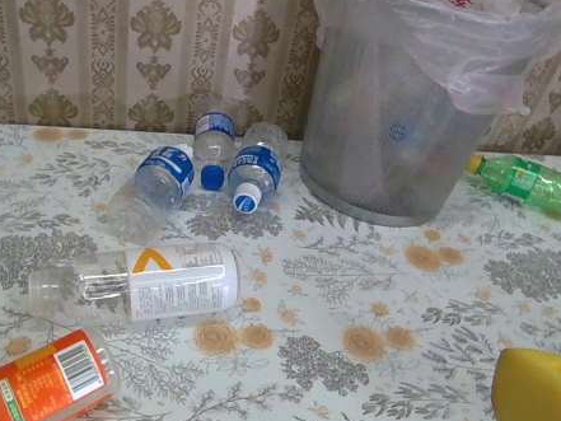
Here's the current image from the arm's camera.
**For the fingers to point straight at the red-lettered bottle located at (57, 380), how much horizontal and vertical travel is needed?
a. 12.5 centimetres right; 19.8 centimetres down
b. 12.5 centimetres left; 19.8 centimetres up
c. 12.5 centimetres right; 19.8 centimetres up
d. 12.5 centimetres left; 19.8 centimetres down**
d. 12.5 centimetres left; 19.8 centimetres down

